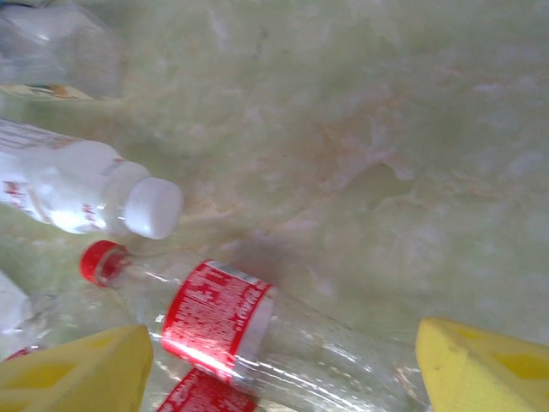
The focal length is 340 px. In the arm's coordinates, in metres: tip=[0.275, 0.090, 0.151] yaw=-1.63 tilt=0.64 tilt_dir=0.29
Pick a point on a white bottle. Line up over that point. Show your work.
White bottle: at (71, 184)
Where the gripper would land: (334, 292)
Error right in the image ≈ -0.158 m
Error up in the image ≈ 0.074 m
Image right, in the arm's axes = (cos(yaw), sin(yaw)) = (cos(-1.63), sin(-1.63)) = (-0.059, -0.998)
Image up, in the arm's axes = (-sin(yaw), cos(yaw)) = (0.998, -0.059)
Move = error right * image right + error up * image up = -0.158 * (-0.059, -0.998) + 0.074 * (0.998, -0.059) = (0.083, 0.153) m
Target = tip + move = (0.275, 0.090) + (0.083, 0.153) = (0.358, 0.243) m
Distance to move = sqrt(0.083^2 + 0.153^2) = 0.174 m
Lined up before moving (within 0.02 m)? 0.174 >= 0.02, so no
